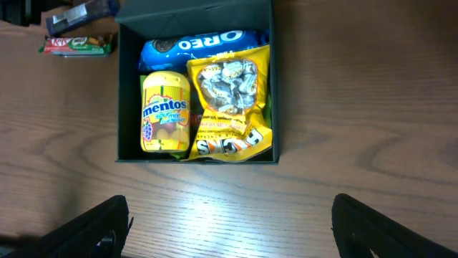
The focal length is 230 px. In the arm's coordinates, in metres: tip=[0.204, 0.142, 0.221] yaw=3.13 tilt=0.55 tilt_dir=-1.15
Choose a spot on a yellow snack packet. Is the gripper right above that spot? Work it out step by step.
Yellow snack packet: pixel (227, 74)
Where the gripper would land: (269, 165)
Offset right in the picture ≈ -0.044 m
Offset up in the picture ≈ 0.111 m
Picture right, in the arm's axes = (cos(yaw), sin(yaw)) = (cos(3.13), sin(3.13)) = (-1.000, 0.012)
Picture up, in the arm's axes = (-sin(yaw), cos(yaw)) = (-0.012, -1.000)
Move = offset right × picture right + offset up × picture up = -0.044 × (-1.000, 0.012) + 0.111 × (-0.012, -1.000) = (0.043, -0.112) m
Goal = tip + move = (0.204, 0.142) + (0.043, -0.112) = (0.247, 0.030) m
Distance to move = √(0.043² + (-0.112)²) = 0.120 m
Lined up (within 0.02 m)? 0.120 ≥ 0.02, so no
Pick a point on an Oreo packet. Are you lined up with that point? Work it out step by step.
Oreo packet: pixel (166, 54)
Where the gripper would land: (269, 165)
Offset right in the picture ≈ -0.135 m
Offset up in the picture ≈ 0.150 m
Picture right, in the arm's axes = (cos(yaw), sin(yaw)) = (cos(3.13), sin(3.13)) = (-1.000, 0.012)
Picture up, in the arm's axes = (-sin(yaw), cos(yaw)) = (-0.012, -1.000)
Move = offset right × picture right + offset up × picture up = -0.135 × (-1.000, 0.012) + 0.150 × (-0.012, -1.000) = (0.133, -0.152) m
Goal = tip + move = (0.204, 0.142) + (0.133, -0.152) = (0.337, -0.010) m
Distance to move = √(0.133² + (-0.152)²) = 0.202 m
Lined up (within 0.02 m)? 0.202 ≥ 0.02, so no
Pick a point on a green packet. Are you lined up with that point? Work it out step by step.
Green packet: pixel (83, 46)
Where the gripper would land: (269, 165)
Offset right in the picture ≈ -0.296 m
Offset up in the picture ≈ 0.188 m
Picture right, in the arm's axes = (cos(yaw), sin(yaw)) = (cos(3.13), sin(3.13)) = (-1.000, 0.012)
Picture up, in the arm's axes = (-sin(yaw), cos(yaw)) = (-0.012, -1.000)
Move = offset right × picture right + offset up × picture up = -0.296 × (-1.000, 0.012) + 0.188 × (-0.012, -1.000) = (0.294, -0.192) m
Goal = tip + move = (0.204, 0.142) + (0.294, -0.192) = (0.498, -0.050) m
Distance to move = √(0.294² + (-0.192)²) = 0.351 m
Lined up (within 0.02 m)? 0.351 ≥ 0.02, so no
